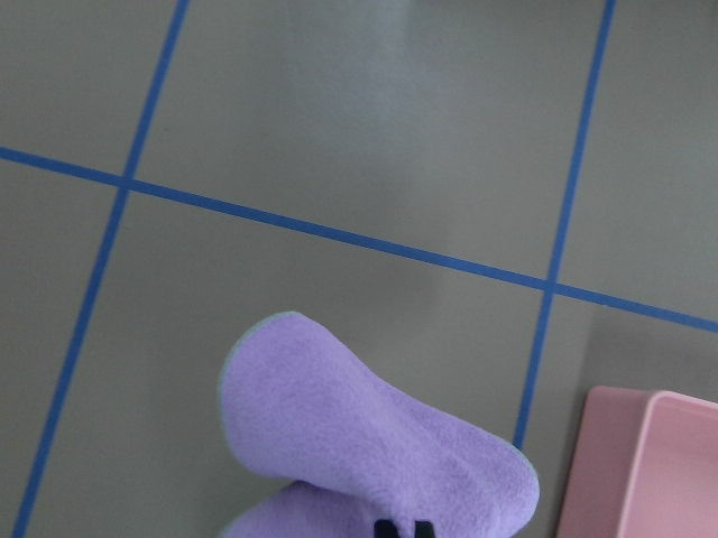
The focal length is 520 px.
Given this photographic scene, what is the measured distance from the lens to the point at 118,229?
1.494 ft

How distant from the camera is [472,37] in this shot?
501 millimetres

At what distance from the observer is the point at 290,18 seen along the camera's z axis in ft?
1.592

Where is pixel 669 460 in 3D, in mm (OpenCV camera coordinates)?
(291, 182, 487)

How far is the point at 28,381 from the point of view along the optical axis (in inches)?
17.30

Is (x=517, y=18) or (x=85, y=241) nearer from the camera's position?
(x=85, y=241)

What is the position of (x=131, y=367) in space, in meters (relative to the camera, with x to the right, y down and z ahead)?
(-0.198, 0.086, 0.448)

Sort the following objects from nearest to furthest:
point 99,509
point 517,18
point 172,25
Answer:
point 99,509
point 172,25
point 517,18

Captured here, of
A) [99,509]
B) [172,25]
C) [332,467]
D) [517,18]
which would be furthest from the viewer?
[517,18]

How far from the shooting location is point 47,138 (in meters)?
0.455

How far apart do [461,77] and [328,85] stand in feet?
0.421

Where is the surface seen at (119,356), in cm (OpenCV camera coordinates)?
(-20.8, 7.8, 44.8)

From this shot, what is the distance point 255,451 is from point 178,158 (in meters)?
0.309

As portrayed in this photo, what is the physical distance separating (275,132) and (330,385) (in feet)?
0.982

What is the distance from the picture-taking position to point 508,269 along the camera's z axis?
487 millimetres

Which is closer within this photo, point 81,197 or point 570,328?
point 81,197

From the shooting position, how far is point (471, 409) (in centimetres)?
47.4

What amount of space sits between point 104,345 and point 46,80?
0.242 metres

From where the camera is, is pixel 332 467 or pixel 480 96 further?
pixel 480 96

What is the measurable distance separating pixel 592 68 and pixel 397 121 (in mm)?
205

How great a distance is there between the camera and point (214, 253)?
46.2 centimetres

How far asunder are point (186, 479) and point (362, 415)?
0.935 ft

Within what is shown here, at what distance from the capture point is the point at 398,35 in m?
0.494
